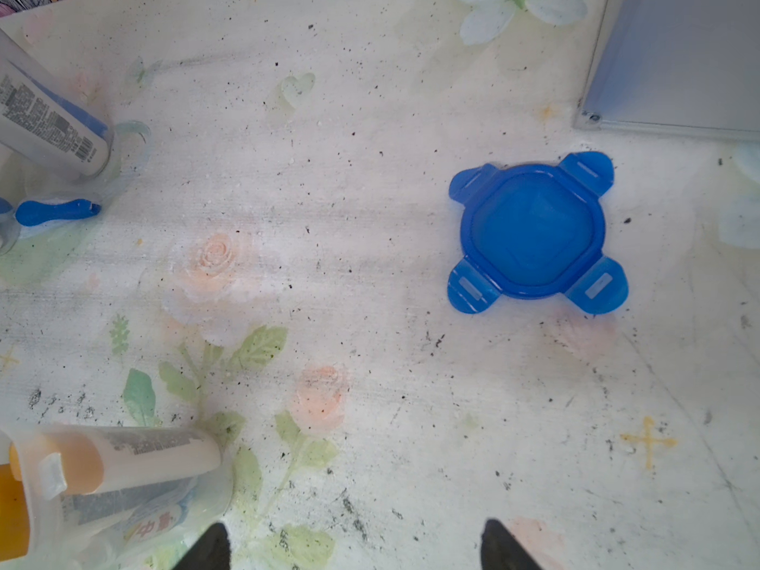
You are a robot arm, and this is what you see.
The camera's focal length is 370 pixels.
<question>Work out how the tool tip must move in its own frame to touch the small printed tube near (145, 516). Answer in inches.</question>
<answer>The fingertips will meet the small printed tube near (145, 516) after a gripper-frame move of 4.8 in to the left, 3.8 in down and 3.2 in forward.</answer>
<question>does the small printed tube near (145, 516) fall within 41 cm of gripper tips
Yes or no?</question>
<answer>Yes</answer>
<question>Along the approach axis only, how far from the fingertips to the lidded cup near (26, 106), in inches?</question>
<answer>I'd say 11.3 in.</answer>
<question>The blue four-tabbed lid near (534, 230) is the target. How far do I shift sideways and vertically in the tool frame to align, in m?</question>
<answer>Aligning the claw with the blue four-tabbed lid near (534, 230) in the gripper's own frame takes 0.117 m to the right and 0.035 m up.</answer>
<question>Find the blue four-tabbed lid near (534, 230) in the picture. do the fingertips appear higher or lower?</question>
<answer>The fingertips are lower in the picture.</answer>
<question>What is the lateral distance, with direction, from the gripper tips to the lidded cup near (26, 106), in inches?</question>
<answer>10.8 in to the left to line up with the lidded cup near (26, 106).</answer>
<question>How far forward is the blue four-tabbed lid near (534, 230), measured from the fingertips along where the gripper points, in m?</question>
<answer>Looks like 0.177 m.</answer>
